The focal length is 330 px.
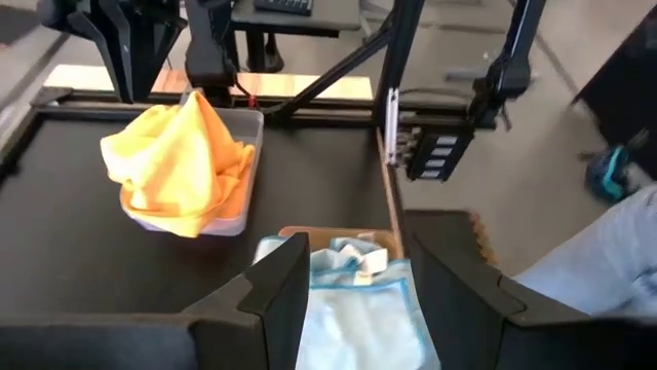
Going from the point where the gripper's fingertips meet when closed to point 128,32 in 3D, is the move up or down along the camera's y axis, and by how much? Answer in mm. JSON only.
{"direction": "up", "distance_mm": 141}

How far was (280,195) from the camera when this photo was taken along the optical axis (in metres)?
0.63

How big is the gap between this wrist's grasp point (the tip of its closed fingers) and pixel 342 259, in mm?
384

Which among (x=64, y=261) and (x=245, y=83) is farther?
(x=245, y=83)

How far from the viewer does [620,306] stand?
749 mm

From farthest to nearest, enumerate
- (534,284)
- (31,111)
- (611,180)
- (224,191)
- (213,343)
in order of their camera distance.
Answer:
1. (611,180)
2. (534,284)
3. (31,111)
4. (224,191)
5. (213,343)

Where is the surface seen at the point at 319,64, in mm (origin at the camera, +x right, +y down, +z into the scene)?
(-83, -880, 2360)

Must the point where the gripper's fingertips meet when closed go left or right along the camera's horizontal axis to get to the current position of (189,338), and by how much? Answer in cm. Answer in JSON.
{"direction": "left", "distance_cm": 2.5}

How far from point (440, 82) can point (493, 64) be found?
6.118 feet

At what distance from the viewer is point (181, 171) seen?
1.631ft

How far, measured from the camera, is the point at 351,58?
650 mm

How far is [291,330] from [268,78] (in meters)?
0.83

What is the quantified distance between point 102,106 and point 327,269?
2.057 ft

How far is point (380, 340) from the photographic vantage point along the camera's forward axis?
1.347ft

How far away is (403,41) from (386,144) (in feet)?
0.68

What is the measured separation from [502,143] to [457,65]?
829mm

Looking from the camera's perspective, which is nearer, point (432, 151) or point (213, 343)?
point (213, 343)

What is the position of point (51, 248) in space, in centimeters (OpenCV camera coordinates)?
(-45.3, 9.7, 53.3)

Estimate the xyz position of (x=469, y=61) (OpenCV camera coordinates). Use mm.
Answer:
(1099, -1009, 2629)

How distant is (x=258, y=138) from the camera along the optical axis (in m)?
0.63

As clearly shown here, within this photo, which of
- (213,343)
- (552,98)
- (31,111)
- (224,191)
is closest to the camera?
(213,343)

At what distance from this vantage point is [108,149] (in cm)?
50.6

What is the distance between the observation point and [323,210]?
623 millimetres

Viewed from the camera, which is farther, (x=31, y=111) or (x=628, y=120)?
(x=628, y=120)

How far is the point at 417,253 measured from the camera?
100 millimetres

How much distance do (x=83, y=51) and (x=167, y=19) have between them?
2606 millimetres

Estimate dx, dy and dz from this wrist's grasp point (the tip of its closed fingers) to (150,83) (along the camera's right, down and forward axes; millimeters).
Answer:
(-165, -108, 173)
